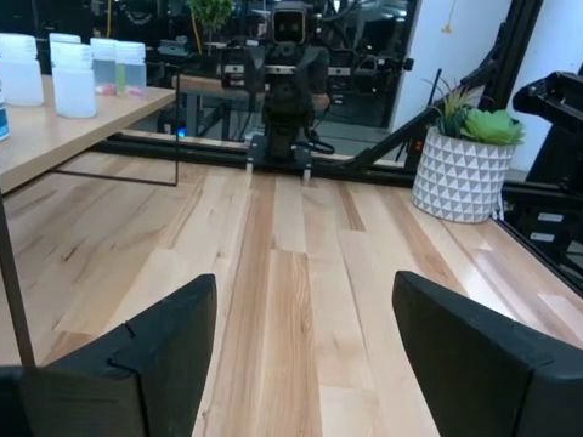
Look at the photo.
Distance from the surface at (x=203, y=415) to the surface at (x=452, y=90)?
63.3 cm
The surface at (x=441, y=106) or the surface at (x=3, y=143): which one is farther away from the camera?
the surface at (x=441, y=106)
What's the camera depth reading for the surface at (x=452, y=90)?
67.4 cm
Who's farther from the camera here, the surface at (x=481, y=247) or the surface at (x=68, y=52)?
the surface at (x=481, y=247)
